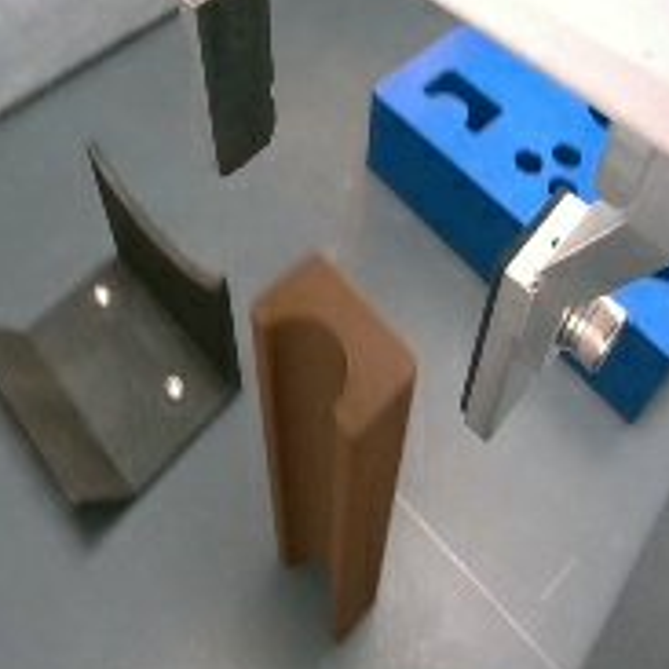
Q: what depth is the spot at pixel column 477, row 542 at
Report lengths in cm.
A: approximately 30.0 centimetres
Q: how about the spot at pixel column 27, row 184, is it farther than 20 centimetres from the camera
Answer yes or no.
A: yes
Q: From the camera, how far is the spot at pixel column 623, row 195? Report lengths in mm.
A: approximately 102 millimetres
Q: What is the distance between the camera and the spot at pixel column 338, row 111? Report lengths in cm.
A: approximately 47.1 centimetres
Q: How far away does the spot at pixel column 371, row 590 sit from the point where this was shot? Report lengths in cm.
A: approximately 26.5 centimetres
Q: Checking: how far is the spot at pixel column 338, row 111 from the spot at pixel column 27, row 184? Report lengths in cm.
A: approximately 24.3 centimetres
